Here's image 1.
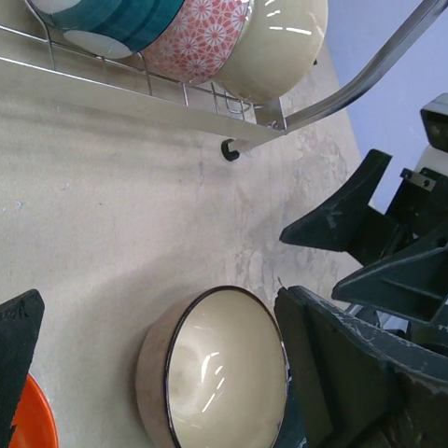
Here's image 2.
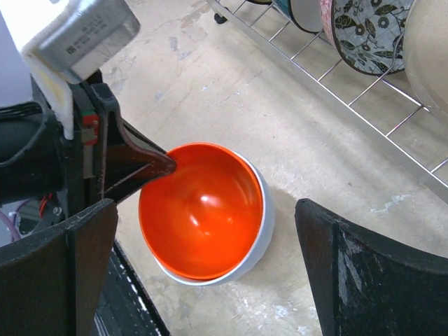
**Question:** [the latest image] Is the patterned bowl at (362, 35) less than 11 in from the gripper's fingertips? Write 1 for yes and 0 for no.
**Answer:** 1

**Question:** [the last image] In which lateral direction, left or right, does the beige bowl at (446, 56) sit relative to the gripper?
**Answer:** Right.

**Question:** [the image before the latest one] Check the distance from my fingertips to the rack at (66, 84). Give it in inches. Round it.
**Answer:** 6 in.

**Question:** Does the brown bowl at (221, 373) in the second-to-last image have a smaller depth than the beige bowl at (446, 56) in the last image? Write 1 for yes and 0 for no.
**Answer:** 0

